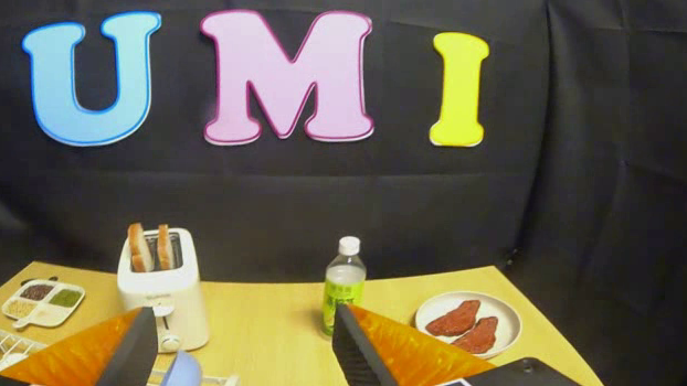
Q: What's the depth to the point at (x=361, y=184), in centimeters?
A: Approx. 80.4 centimeters.
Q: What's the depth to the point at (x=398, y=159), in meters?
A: Approx. 0.811 meters.
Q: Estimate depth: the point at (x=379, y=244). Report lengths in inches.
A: Approx. 34.2 inches.
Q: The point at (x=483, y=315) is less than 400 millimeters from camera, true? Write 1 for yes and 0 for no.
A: 0
